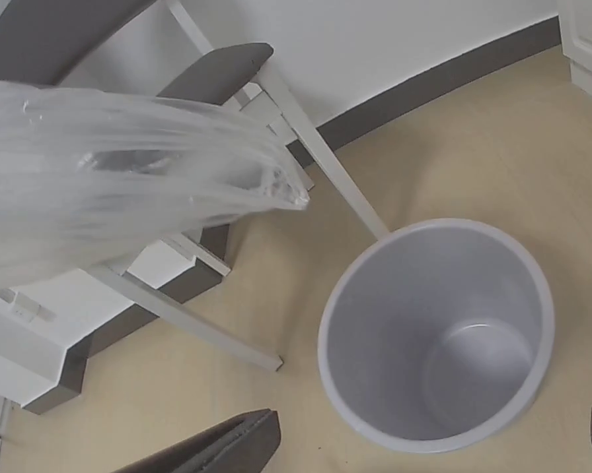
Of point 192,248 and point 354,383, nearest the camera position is point 354,383.
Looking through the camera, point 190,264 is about 37 in away.
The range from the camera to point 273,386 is 26 in.
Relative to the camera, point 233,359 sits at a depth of 31 in.
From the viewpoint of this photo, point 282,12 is 30 in away.
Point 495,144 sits 26 in from the camera.
